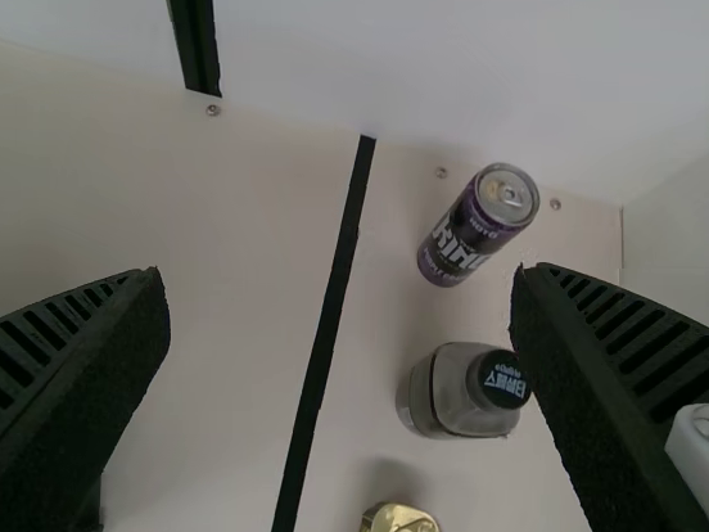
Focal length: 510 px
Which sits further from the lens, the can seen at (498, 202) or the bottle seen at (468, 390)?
can
